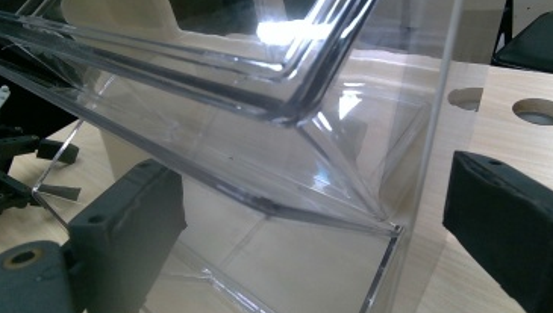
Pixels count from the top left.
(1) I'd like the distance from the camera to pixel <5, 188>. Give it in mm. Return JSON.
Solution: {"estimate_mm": 321}
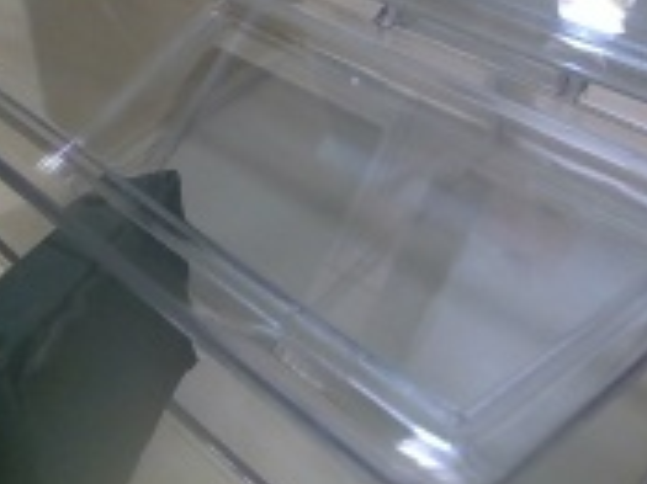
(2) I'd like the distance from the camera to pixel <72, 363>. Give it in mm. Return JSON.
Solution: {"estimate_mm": 77}
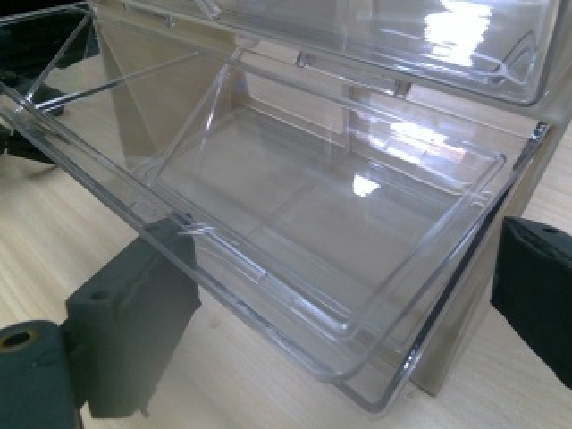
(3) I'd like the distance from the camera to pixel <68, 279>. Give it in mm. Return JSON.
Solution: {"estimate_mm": 256}
